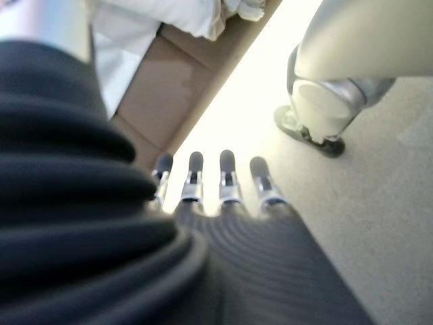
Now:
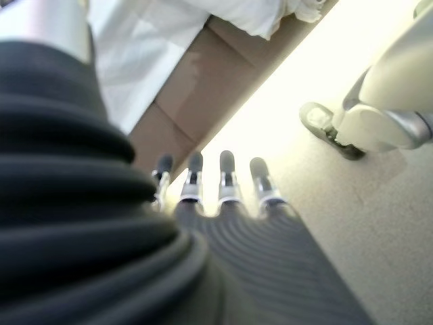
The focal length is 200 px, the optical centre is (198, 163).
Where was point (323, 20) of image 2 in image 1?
[270, 19]
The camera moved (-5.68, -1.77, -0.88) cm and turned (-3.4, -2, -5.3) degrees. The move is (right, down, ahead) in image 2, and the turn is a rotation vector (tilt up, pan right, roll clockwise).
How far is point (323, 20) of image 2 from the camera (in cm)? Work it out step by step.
Same point in image 1: (270, 19)
Lens distortion: small
With the camera's turn undone = (270, 19) rotated by (3.4, 2, 5.3) degrees = (296, 6)
Parallax in x = 296 - 323 = -27 px
Pixels from centre = 296 - 198 = 98 px
Depth = (focal length * move right - pixels from centre * move ahead) / parallax = (200 * (-5.68) - 98 * (-0.88)) / (-27) = (-1136 - (-86.24)) / (-27) = -1049.76 / (-27) = 38.9 cm
